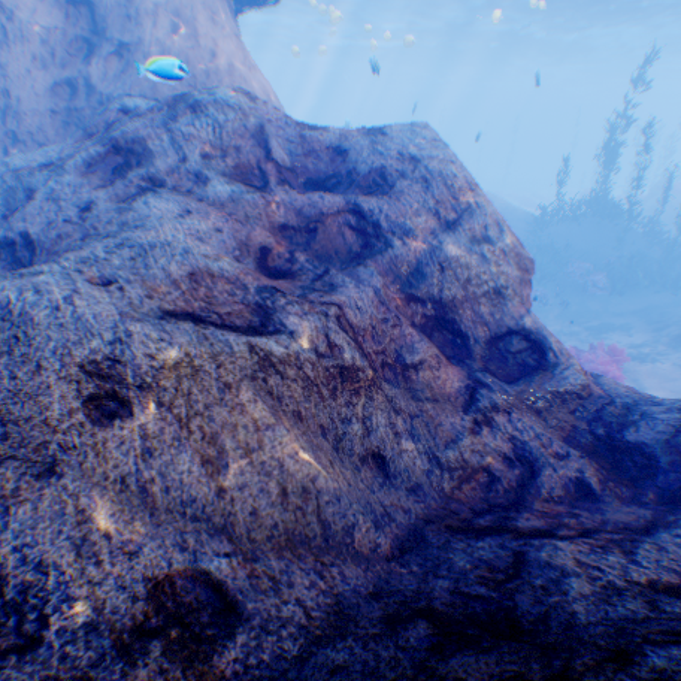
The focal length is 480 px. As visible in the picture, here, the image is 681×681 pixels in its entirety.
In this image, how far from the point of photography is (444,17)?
36468 mm

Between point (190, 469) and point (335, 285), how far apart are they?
2.56 metres

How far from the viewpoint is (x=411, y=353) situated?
4.52 meters

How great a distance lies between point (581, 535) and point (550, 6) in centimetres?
3767

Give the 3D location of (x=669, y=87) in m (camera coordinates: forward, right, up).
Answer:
(64.06, 43.70, 33.07)

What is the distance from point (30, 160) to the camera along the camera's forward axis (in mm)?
7489

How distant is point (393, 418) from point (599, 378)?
10.4ft

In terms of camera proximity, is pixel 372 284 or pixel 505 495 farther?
pixel 372 284

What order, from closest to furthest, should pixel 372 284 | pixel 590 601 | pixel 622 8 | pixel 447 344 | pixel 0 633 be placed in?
1. pixel 0 633
2. pixel 590 601
3. pixel 372 284
4. pixel 447 344
5. pixel 622 8

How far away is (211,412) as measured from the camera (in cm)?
287

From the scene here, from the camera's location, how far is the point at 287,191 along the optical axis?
5.97 meters

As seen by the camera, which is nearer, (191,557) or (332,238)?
(191,557)

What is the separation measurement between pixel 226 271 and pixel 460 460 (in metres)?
2.54

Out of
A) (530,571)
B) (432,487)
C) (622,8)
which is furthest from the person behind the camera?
(622,8)

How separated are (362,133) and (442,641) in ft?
22.0

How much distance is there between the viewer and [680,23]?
32.4 metres

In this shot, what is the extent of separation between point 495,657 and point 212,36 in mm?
11759

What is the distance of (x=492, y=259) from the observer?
5.56 meters

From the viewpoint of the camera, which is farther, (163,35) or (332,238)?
(163,35)

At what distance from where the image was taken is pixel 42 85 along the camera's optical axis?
10.2 m

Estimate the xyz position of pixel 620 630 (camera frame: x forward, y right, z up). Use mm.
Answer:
(1741, 1132, -1174)

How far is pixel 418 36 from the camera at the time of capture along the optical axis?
44.3 meters

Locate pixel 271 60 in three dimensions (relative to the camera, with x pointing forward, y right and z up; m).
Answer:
(69.25, -8.93, 36.96)
